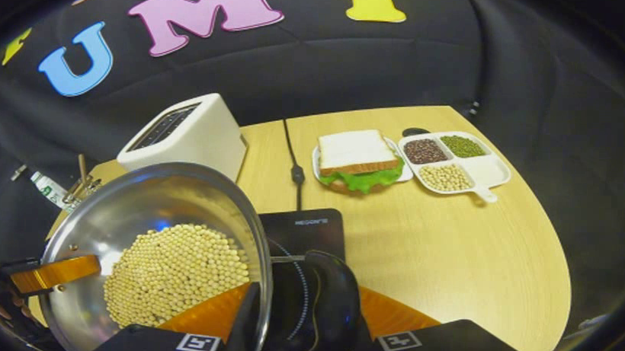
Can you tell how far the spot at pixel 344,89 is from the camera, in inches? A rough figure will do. 25 inches
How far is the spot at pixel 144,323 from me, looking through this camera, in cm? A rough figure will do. 12 centimeters
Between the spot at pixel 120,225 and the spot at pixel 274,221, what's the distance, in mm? 192 millimeters
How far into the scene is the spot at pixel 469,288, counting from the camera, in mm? 167 millimeters
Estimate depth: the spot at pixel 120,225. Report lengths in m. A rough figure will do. 0.19 meters
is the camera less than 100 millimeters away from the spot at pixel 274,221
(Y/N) N
